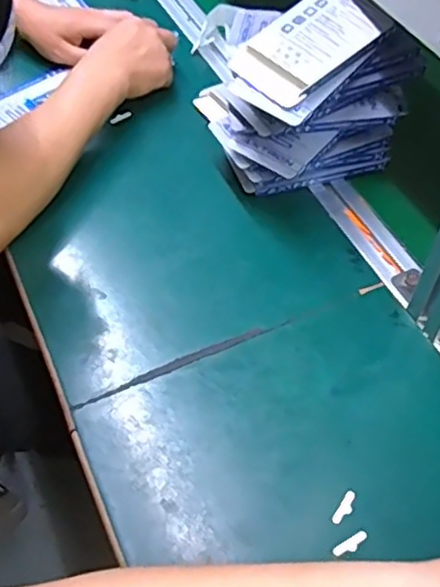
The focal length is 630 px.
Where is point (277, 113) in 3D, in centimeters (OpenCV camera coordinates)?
(4.6, -14.6, 51.8)

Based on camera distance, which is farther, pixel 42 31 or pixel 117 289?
pixel 42 31

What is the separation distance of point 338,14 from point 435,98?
134 millimetres

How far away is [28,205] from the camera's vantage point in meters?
0.571

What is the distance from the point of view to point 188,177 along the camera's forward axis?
25.19 inches

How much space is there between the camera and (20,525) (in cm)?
109.7

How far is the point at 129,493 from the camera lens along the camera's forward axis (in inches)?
17.61

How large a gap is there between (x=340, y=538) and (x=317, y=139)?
35.1cm

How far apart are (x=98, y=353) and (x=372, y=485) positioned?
0.240m

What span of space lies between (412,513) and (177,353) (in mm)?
219

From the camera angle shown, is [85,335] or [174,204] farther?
[174,204]

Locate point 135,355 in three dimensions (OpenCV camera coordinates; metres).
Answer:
(-0.070, 0.052, 0.520)

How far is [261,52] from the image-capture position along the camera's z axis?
1.775 feet

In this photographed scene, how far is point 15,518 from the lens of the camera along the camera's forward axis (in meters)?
1.099

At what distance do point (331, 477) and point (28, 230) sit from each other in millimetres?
355

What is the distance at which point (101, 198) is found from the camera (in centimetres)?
61.8

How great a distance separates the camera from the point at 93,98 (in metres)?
0.617

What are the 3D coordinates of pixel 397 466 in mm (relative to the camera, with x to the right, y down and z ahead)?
(133, 129, 462)

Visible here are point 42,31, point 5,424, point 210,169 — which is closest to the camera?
point 210,169

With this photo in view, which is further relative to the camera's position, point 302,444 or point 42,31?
point 42,31

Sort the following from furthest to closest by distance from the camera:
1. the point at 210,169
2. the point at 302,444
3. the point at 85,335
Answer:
1. the point at 210,169
2. the point at 85,335
3. the point at 302,444

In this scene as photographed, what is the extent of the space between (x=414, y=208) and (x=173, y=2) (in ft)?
1.474

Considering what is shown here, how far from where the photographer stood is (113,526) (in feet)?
1.420
